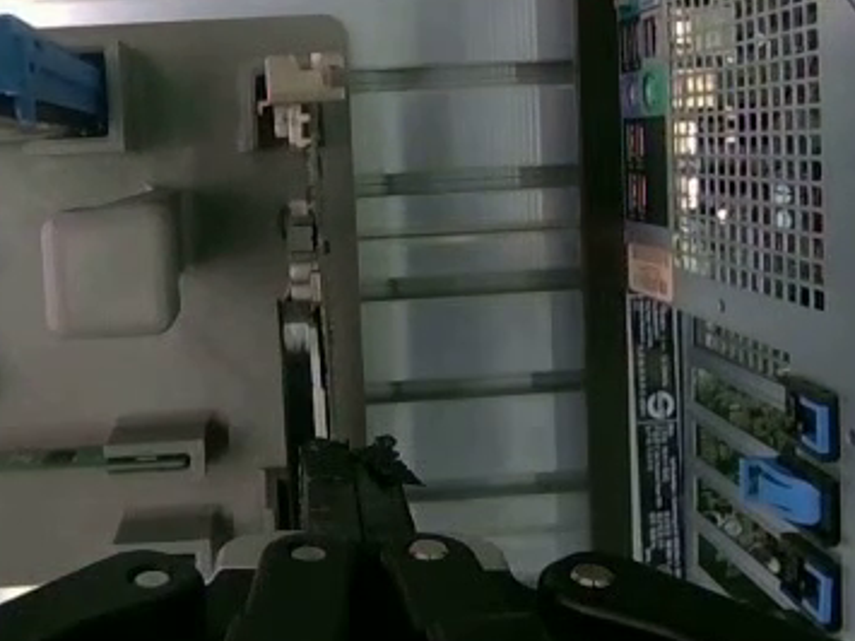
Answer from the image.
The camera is 36.0 cm above the tabletop.
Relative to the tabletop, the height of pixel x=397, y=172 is 0.0 cm.
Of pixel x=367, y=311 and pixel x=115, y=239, pixel x=115, y=239 is higher.
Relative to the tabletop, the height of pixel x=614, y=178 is 1.7 cm.
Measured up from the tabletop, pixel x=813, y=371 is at 13.7 cm.
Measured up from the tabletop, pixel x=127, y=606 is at 26.8 cm.
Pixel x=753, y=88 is 11.1 cm above the tabletop.
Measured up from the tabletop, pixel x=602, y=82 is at 1.7 cm.
